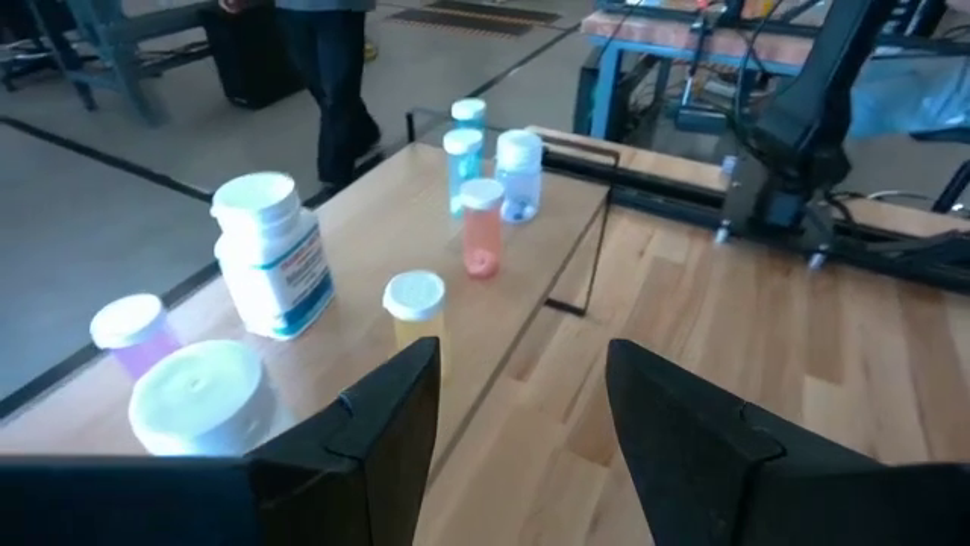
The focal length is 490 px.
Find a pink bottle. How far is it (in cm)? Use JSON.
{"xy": [482, 191], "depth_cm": 29.1}
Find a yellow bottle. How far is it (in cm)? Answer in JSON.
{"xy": [416, 287], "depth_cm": 22.5}
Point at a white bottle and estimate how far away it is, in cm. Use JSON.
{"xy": [270, 257], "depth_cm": 24.4}
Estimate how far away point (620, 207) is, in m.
0.671
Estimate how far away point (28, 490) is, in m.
0.034
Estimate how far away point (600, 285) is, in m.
0.546
